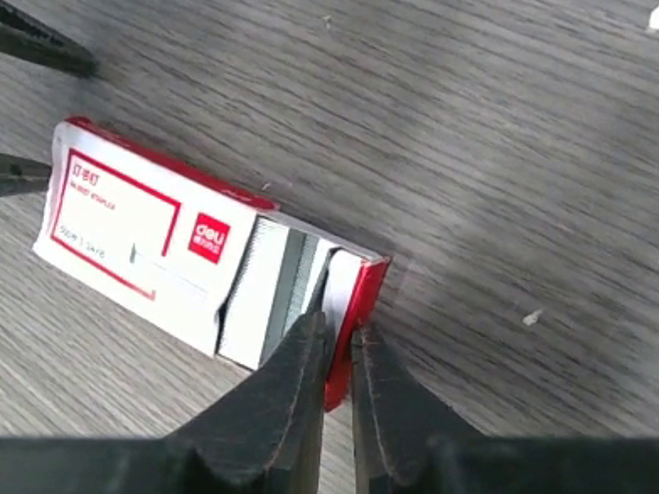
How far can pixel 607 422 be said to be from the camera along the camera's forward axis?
0.421ft

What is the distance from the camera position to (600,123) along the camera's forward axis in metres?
0.126

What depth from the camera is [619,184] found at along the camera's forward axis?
4.91 inches

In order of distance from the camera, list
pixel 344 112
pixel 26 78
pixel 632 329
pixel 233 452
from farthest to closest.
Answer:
pixel 26 78, pixel 344 112, pixel 632 329, pixel 233 452

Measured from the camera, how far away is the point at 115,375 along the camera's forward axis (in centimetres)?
19.0

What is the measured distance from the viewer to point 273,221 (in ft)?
0.492

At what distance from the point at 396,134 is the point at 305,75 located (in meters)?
0.027

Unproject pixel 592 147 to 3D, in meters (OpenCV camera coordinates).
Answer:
(0.051, -0.019, 0.127)

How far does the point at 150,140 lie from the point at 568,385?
0.121 meters

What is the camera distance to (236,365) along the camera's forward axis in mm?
159

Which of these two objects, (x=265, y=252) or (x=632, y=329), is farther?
(x=265, y=252)

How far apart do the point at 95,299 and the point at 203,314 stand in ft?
0.161

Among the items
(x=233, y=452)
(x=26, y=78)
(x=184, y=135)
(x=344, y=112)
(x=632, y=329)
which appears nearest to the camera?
(x=233, y=452)

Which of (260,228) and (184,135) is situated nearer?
(260,228)

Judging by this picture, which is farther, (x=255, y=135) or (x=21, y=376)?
(x=21, y=376)

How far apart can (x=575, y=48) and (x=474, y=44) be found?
0.067ft

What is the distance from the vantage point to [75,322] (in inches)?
7.75

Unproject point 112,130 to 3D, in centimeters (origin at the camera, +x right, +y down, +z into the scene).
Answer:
(-6.0, -3.2, 18.5)

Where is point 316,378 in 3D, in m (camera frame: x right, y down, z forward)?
(-0.002, 0.023, 0.115)

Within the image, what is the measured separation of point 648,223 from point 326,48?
7.9 centimetres

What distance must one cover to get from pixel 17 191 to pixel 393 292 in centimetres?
9.8

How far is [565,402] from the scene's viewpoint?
13.2 centimetres

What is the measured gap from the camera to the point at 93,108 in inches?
7.38
